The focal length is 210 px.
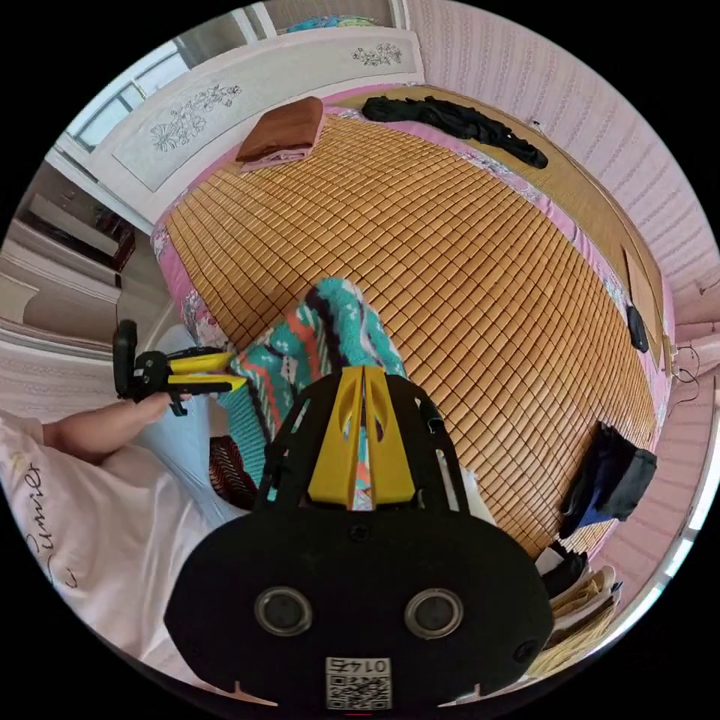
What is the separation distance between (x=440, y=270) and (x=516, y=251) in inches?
8.02

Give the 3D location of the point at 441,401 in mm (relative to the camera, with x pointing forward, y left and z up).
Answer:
(341, -134, -57)

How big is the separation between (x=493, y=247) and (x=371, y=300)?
297mm

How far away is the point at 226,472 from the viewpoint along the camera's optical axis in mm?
433

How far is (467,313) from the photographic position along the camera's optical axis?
1.161 ft

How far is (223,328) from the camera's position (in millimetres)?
392

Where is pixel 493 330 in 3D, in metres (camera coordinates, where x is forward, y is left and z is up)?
(0.345, -0.243, 0.070)

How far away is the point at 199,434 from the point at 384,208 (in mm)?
647

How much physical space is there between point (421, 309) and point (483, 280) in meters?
0.148

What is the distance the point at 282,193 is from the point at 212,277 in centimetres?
29.0

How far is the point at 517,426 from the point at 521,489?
13.6cm

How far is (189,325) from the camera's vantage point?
41.5cm

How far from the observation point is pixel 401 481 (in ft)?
0.205

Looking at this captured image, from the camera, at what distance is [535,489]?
0.991 ft

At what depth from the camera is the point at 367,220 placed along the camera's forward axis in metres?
0.389

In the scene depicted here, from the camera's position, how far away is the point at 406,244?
37.6cm

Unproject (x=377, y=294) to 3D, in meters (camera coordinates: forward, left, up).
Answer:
(0.370, -0.028, 0.134)

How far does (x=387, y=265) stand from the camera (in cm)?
37.4
